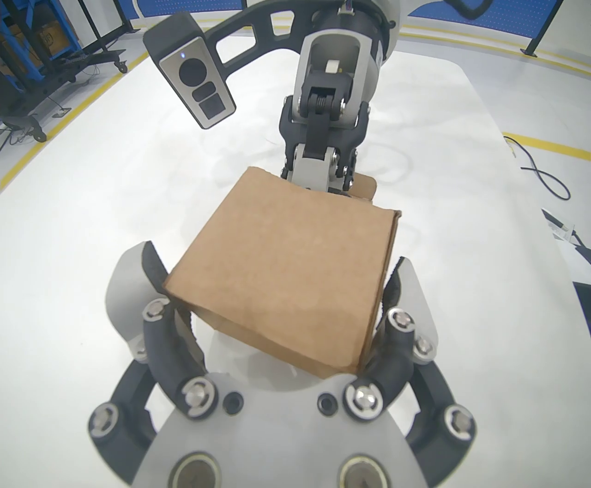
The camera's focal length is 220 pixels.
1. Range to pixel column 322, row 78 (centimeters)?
11.5 cm
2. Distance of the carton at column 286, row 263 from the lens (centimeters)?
9.3 cm
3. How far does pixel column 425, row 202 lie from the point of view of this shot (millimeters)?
214 mm
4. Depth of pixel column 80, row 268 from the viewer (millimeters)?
179 mm
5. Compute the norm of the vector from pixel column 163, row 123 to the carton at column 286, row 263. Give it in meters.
0.300 m
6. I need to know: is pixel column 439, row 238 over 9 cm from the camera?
yes
